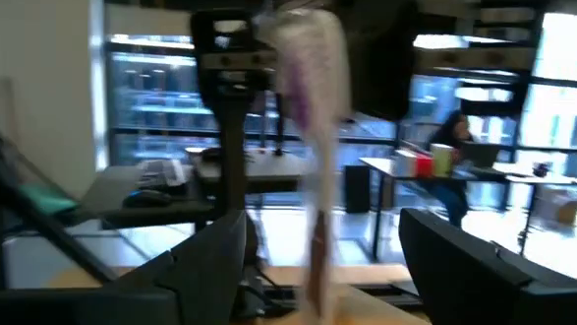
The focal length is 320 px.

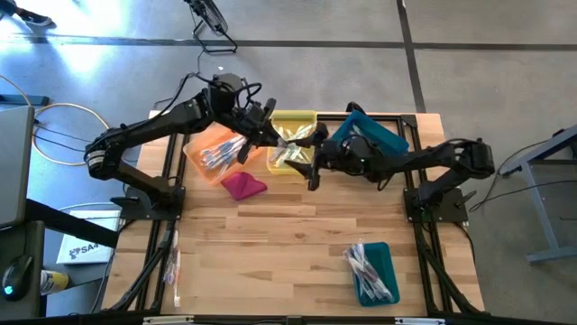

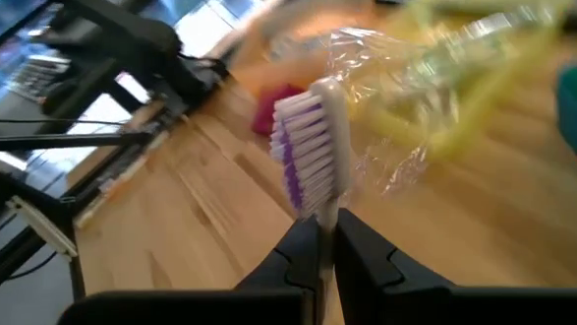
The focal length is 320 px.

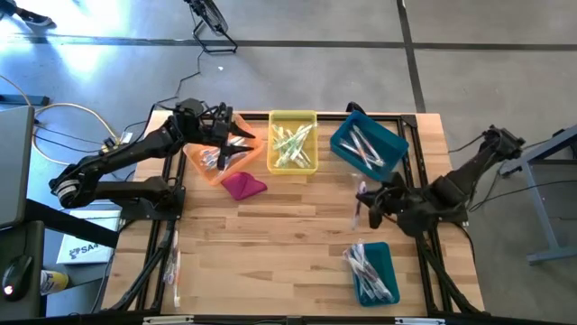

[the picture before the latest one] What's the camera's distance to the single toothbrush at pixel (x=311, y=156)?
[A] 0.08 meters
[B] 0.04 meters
[A] 0.08 meters
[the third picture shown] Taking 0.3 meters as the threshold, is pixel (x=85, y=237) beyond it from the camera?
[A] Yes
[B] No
[A] Yes
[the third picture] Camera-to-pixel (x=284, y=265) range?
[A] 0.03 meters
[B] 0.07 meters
[B] 0.07 meters
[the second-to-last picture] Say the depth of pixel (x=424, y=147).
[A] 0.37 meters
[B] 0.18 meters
[A] 0.37 meters
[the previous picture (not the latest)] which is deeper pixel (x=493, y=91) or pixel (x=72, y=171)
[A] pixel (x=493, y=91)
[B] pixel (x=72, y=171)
[B] pixel (x=72, y=171)
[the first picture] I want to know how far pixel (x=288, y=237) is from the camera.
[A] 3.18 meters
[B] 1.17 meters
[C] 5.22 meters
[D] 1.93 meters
[A] 3.18 meters
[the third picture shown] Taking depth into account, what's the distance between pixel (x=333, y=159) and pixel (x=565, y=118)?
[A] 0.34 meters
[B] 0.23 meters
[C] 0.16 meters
[A] 0.34 meters
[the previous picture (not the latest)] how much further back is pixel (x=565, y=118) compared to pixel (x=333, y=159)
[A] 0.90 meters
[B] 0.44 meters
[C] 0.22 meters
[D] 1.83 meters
[C] 0.22 meters
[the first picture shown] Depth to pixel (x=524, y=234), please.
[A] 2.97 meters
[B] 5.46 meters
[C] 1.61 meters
[A] 2.97 meters
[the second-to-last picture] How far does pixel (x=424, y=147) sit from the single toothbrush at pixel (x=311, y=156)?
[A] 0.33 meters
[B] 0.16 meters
[A] 0.33 meters
